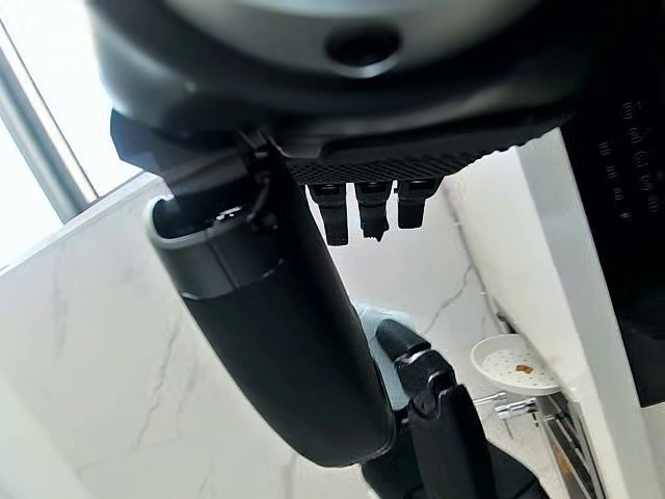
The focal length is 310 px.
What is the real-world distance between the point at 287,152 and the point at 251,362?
49 millimetres

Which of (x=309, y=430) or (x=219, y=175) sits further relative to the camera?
(x=309, y=430)

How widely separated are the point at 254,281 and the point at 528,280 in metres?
0.477

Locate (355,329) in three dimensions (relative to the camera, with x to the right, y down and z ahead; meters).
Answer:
(0.007, 0.019, 0.087)

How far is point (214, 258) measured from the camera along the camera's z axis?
0.065 m

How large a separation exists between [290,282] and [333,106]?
0.120 ft

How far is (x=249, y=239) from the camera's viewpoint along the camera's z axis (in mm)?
65

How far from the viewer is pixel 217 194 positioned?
0.063 meters

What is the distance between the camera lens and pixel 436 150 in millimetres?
63

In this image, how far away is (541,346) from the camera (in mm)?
507

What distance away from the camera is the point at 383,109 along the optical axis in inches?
2.05

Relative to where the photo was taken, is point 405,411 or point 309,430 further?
point 405,411

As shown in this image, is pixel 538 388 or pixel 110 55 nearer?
pixel 110 55

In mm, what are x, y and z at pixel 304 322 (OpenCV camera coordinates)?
(-6, 15, 74)

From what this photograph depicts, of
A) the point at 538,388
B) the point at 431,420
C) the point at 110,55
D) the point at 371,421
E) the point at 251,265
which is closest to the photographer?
the point at 110,55

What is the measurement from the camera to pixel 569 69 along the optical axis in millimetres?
48

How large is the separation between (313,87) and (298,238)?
3.1cm

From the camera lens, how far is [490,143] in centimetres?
6.2

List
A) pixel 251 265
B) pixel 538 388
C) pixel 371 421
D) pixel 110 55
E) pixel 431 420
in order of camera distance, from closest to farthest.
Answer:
pixel 110 55, pixel 251 265, pixel 371 421, pixel 431 420, pixel 538 388

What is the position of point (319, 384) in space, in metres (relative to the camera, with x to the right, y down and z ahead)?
(-0.003, 0.031, 0.080)

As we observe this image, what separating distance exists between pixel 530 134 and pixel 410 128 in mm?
25

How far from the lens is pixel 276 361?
0.249 feet

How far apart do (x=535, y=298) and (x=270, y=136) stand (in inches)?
19.50
